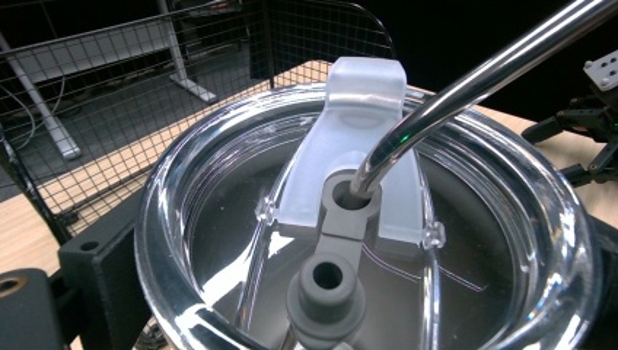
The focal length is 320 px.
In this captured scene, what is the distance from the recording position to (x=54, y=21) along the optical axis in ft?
5.004

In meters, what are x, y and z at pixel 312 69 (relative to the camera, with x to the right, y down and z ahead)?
(0.010, -0.213, 0.639)

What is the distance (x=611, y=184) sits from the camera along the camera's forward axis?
1.184 feet

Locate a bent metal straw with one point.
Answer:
[472,80]

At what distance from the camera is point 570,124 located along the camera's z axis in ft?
1.286

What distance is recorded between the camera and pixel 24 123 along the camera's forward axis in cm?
165.8

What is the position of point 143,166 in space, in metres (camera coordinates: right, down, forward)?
(-0.206, -0.009, 0.395)

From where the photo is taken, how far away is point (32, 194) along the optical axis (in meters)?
0.151

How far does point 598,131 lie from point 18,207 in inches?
26.58

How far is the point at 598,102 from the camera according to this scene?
14.46 inches

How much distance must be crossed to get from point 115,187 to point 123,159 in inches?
2.24

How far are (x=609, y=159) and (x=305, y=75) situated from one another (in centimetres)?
48.5

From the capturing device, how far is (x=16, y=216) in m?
0.340

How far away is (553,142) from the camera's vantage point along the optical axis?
43.7cm

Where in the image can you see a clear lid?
(510, 219)
